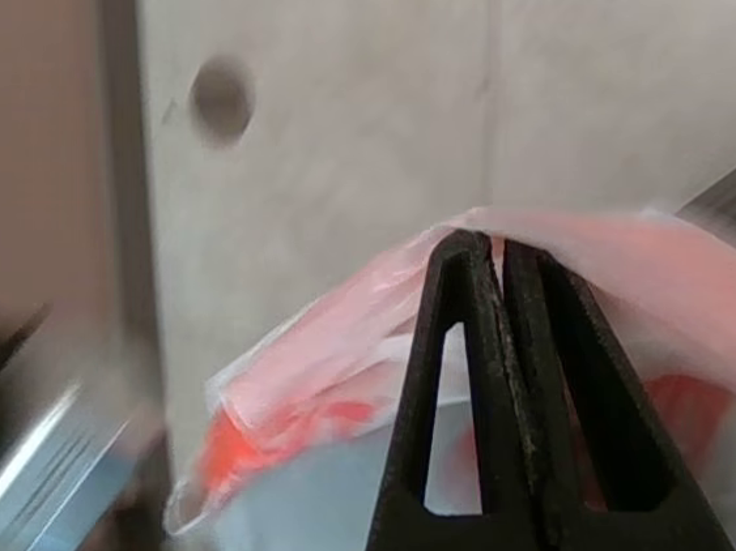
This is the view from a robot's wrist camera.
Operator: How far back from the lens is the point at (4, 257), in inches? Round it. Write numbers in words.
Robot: twenty-four inches
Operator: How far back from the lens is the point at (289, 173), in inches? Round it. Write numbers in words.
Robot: twenty-four inches
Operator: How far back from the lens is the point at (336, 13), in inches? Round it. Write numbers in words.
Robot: twenty-two inches
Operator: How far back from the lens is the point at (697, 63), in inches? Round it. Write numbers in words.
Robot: sixteen inches
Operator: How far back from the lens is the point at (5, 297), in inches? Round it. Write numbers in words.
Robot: twenty-four inches
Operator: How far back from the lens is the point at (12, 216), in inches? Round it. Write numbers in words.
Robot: twenty-four inches
